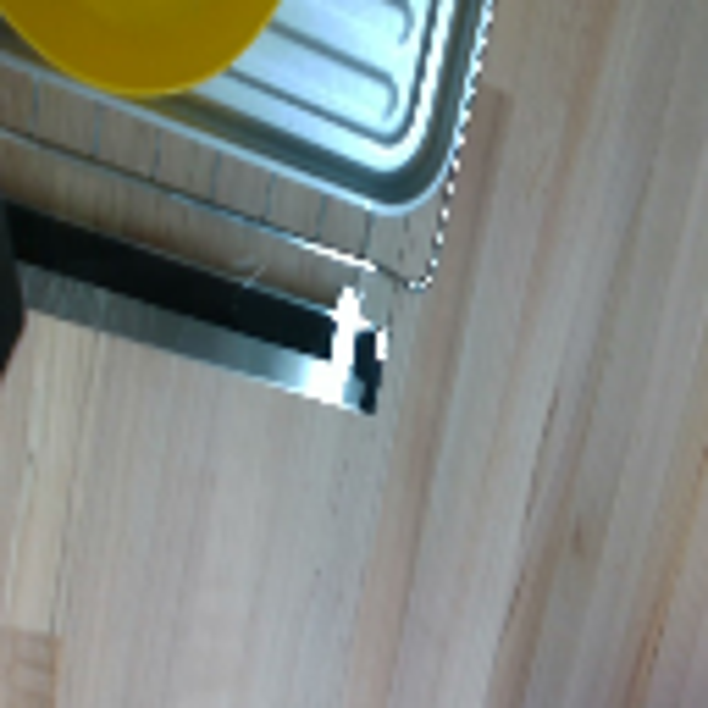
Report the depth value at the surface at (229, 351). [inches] About 13.5 inches.
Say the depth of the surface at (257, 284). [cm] About 34.7 centimetres.
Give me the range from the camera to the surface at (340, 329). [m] About 0.359 metres.
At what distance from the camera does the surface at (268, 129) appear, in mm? About 317 millimetres.
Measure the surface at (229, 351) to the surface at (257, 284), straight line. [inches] About 1.1 inches.
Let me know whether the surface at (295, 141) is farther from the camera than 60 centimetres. No.
